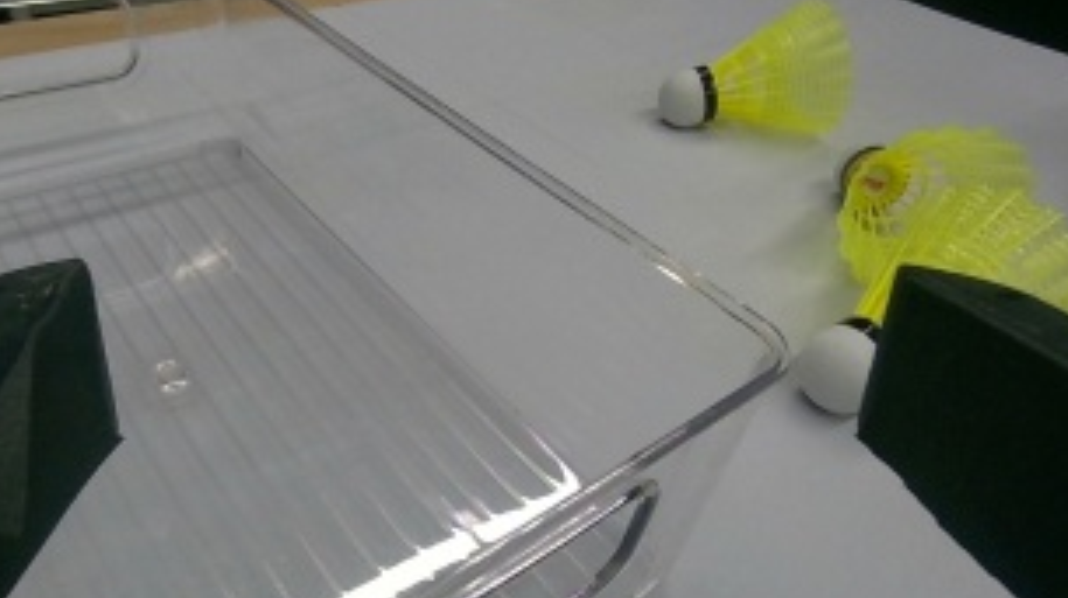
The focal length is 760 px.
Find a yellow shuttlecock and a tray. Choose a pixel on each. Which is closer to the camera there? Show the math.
Yellow shuttlecock: at (779, 82), depth ≈ 35.8 cm
Tray: at (439, 379), depth ≈ 23.2 cm
Compare the depths: 23.2 < 35.8
Answer: tray
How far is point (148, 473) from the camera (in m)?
0.197
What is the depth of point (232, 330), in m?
0.240
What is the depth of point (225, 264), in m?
0.264
